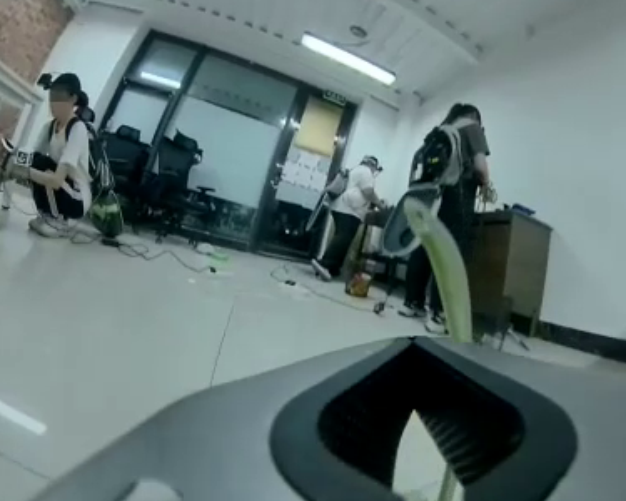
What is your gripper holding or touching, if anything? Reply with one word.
Nothing
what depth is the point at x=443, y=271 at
0.16m
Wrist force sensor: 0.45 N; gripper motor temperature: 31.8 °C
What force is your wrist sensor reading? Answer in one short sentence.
My wrist force sensor reads 0.45 N.
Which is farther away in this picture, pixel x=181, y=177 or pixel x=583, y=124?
pixel x=181, y=177
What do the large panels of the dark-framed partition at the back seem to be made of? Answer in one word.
Glass
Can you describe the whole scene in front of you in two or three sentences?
I see a white-walled room with a shiny pale floor, where three people wearing backpacks are busy, one crouching on the left and two standing near furniture on the right. Behind them are dark office chairs and a dark-framed glass partition with a door, and cables run across the floor. A grey and black part of a device fills the bottom of my view, with a curved yellow-green strip rising behind it.
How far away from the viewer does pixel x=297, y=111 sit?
3.46m
